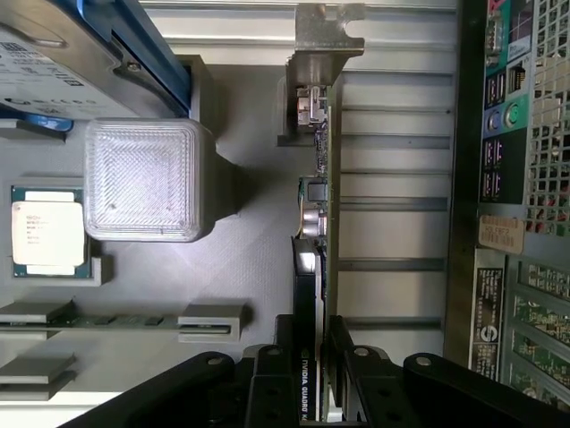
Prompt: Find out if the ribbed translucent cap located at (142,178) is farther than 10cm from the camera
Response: no

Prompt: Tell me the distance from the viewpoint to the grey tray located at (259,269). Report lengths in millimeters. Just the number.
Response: 221

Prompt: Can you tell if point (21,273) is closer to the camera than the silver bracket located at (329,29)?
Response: no

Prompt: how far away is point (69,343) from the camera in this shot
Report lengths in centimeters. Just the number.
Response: 22.2

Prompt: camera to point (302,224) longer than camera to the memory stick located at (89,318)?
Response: no

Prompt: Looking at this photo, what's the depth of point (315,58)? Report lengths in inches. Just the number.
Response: 4.9

